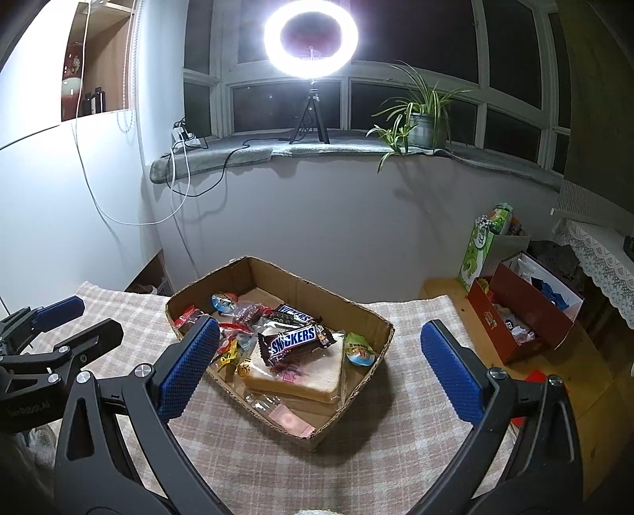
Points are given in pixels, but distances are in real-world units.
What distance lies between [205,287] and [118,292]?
0.246m

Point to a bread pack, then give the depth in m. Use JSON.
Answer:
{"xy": [305, 374], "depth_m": 0.229}

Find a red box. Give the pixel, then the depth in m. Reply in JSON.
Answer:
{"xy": [521, 313], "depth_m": 0.498}

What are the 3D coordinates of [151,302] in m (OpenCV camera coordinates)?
(-0.304, 0.094, 0.361)

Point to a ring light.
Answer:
(311,38)

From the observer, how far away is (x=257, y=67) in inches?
41.45

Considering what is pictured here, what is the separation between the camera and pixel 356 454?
17.8 cm

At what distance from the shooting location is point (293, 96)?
1.184 metres

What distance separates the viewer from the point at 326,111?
1234 millimetres

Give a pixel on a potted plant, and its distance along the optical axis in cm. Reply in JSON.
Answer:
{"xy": [424, 118], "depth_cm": 54.5}

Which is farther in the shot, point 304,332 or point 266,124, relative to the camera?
point 266,124

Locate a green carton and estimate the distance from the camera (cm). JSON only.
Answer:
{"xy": [481, 246], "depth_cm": 66.2}

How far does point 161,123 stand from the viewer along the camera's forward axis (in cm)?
66.4

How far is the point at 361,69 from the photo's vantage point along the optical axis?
3.469 ft

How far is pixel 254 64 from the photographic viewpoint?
104.3 centimetres

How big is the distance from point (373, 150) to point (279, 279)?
447 mm

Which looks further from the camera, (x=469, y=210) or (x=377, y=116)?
(x=377, y=116)

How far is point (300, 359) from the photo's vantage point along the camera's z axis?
244mm

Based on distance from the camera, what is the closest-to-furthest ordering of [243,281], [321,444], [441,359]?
[441,359] → [321,444] → [243,281]

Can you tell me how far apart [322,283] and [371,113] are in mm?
1025

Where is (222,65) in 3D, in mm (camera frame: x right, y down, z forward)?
(-552, -1060, 1022)

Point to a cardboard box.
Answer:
(352, 403)

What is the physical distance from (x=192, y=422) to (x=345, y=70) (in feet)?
4.886
